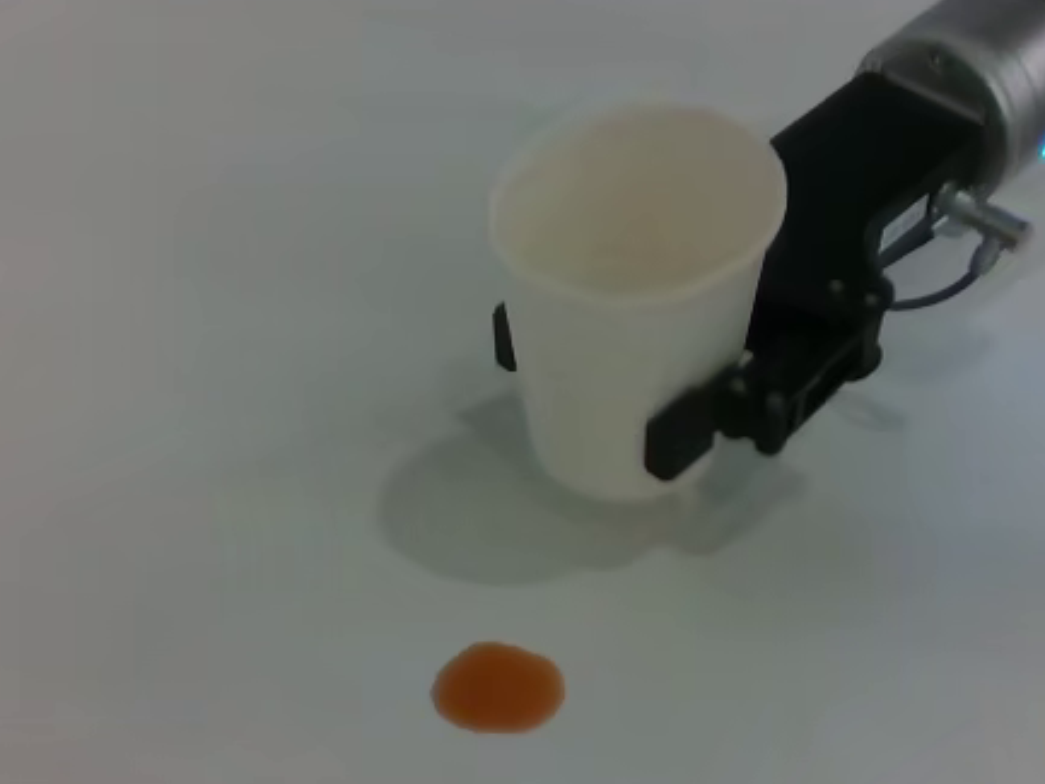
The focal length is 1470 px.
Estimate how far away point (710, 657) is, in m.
0.370
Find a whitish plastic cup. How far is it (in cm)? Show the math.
Pixel: (638, 218)
Edges: (555, 476), (668, 107)
Size in the image = sqrt((668 - 555)^2 + (476 - 107)^2) = 386 px
Actual size: about 9.9 cm
Distance from the camera = focal length * actual size / size in the image = 1470 * 9.9 / 386 = 37.7 cm
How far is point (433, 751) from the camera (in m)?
0.339
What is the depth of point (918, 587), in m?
0.398
